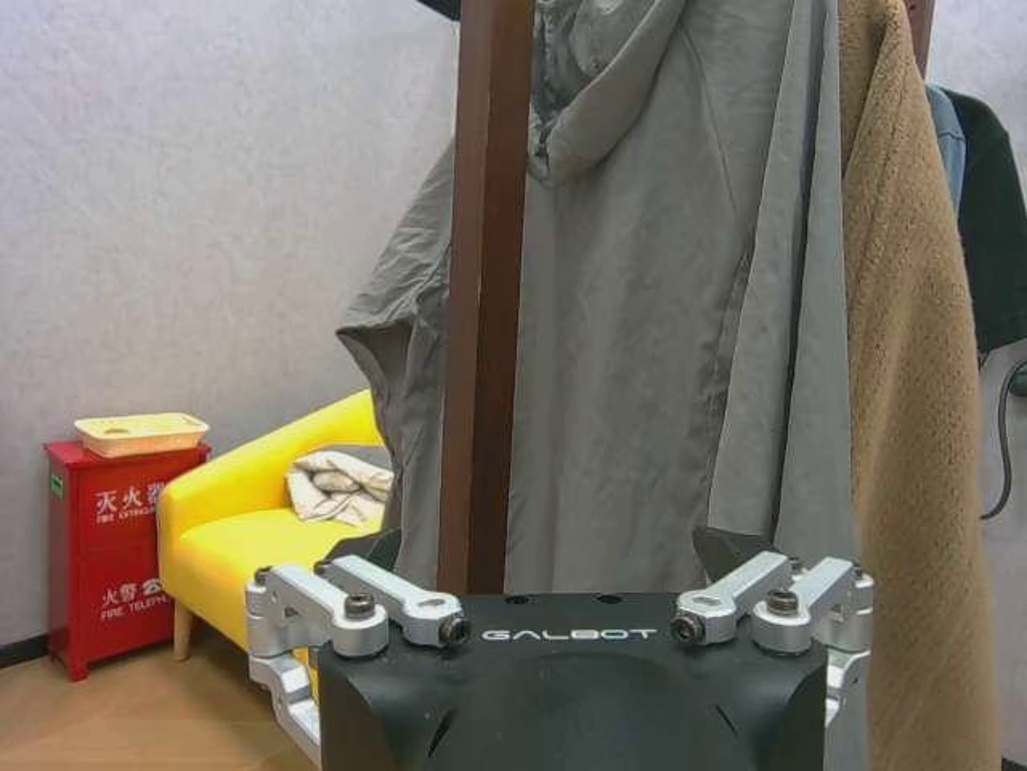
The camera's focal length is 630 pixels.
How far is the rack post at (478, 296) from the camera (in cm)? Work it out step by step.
True size ≈ 5.1 cm
Edge pixels: (448, 295), (519, 299)
Size in the image = √((519 - 448)² + (299 - 295)²) = 71 px
Depth = focal length × true size / size in the image = 630 × 5.1 / 71 = 45.3 cm
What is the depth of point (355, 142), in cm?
229.4
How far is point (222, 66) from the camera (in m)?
1.914
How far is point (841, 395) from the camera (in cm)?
35.2
